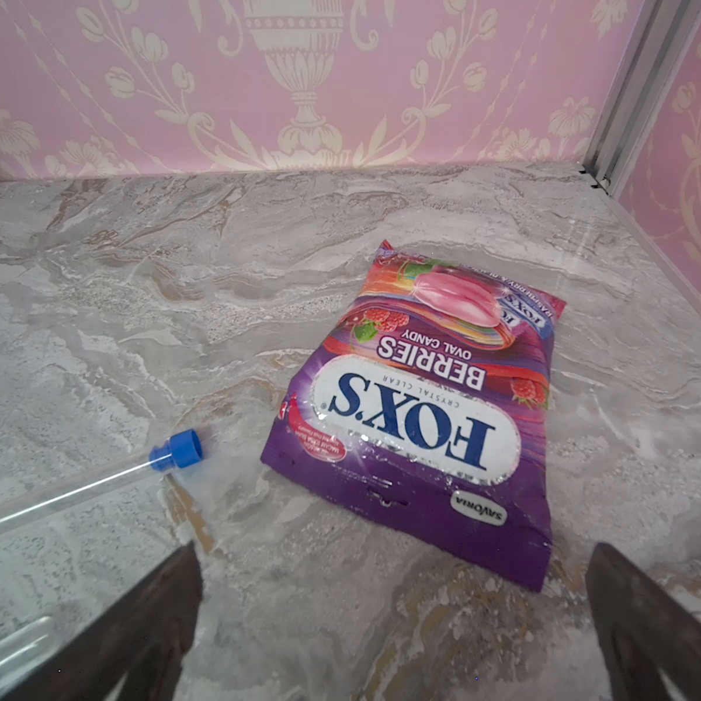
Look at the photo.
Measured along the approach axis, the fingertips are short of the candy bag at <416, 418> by 85mm.
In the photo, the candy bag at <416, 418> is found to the right of the gripper.
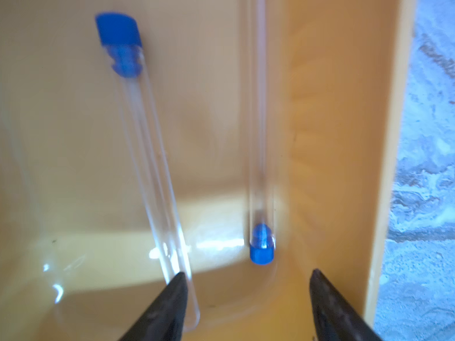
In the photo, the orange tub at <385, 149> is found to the right of the gripper.
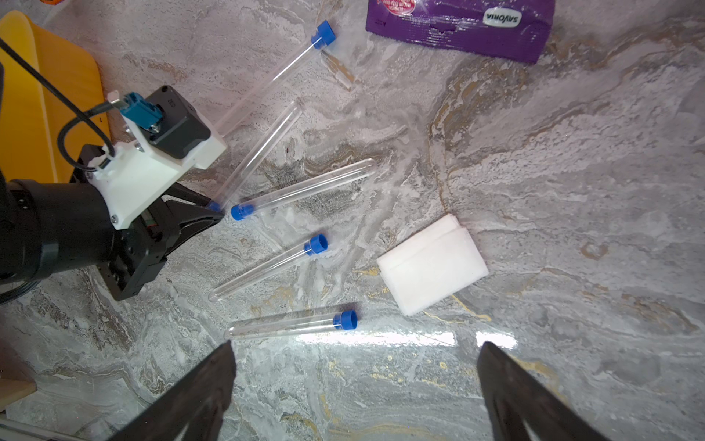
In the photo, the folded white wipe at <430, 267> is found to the right of the gripper.
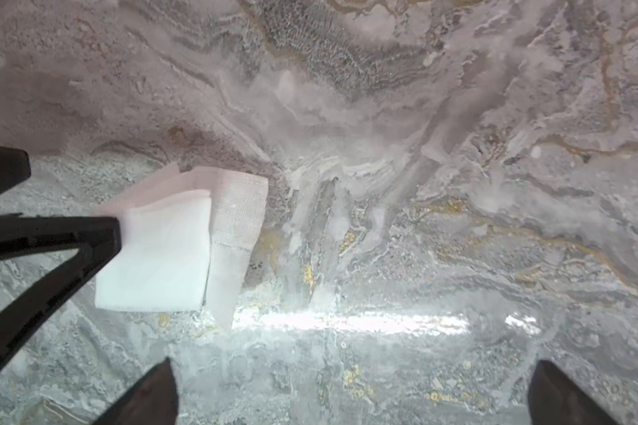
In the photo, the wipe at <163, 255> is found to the left of the gripper.
